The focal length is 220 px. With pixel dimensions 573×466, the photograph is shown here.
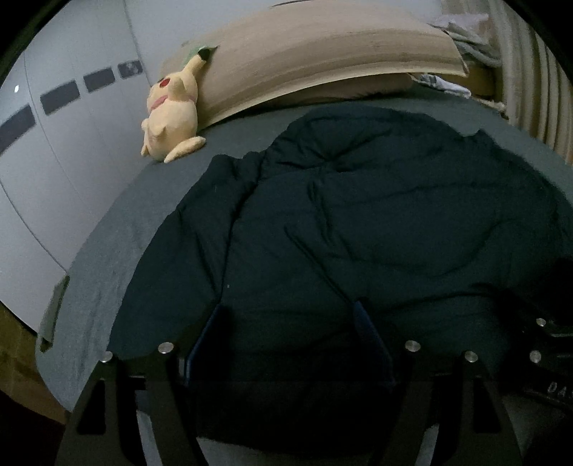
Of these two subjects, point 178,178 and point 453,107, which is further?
point 453,107

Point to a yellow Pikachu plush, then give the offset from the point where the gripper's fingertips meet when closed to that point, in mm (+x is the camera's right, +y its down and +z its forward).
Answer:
(172, 118), offset (-285, -340, 295)

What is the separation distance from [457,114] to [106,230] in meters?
0.926

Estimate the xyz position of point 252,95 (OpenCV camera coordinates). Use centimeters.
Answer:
(-10.5, -43.6, 54.1)

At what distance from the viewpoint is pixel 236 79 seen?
1.652 ft

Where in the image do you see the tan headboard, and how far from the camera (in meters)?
[322, 54], 0.435 meters

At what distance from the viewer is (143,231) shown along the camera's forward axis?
0.274 m

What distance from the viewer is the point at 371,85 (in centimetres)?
51.2

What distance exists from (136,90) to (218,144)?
1093 mm

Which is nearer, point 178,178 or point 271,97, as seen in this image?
point 178,178

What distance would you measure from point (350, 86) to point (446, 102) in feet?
1.169

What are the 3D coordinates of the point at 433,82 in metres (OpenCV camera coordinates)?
(0.670, -0.740, 0.640)

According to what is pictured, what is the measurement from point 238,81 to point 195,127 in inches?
7.64

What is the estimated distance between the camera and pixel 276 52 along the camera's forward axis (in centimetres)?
44.6

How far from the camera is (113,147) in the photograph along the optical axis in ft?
2.657

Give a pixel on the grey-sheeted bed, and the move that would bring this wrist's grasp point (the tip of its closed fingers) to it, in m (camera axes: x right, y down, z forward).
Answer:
(107, 287), offset (-0.236, 0.023, 0.083)

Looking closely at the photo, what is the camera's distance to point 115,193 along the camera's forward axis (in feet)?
2.876

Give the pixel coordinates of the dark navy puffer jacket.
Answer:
(358, 215)

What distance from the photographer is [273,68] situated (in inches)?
18.82

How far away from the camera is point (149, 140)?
1.437 ft

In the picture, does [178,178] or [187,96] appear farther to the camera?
[187,96]
